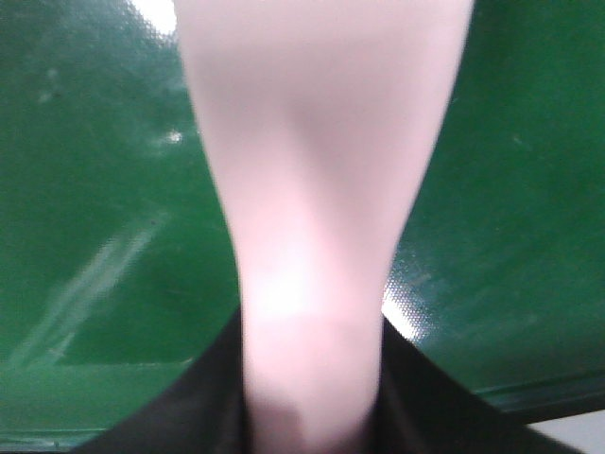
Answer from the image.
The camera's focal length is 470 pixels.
What's the depth to pixel <165, 130>? Tell me briefly.
Answer:
13.4 cm or so.
What depth does the camera see pixel <311, 74> at? Tell me briefly.
Answer:
Close to 7.7 cm.
Which one is more in the foreground, pixel <468, 199> or pixel <288, 183>? Answer in a sentence.
Answer:
Pixel <288, 183> is nearer.
Camera-to-pixel <102, 131> range? Tell me briefly.
Answer:
Maybe 13.4 cm.
Between pixel <165, 130> and pixel <288, 183>, how far is it? Answer in a sentence.
Answer:
The distance is about 6.8 cm.
How far is pixel <101, 156> located from pixel <476, 193>? Tell me briefly.
Answer:
Around 11.3 cm, point to point.
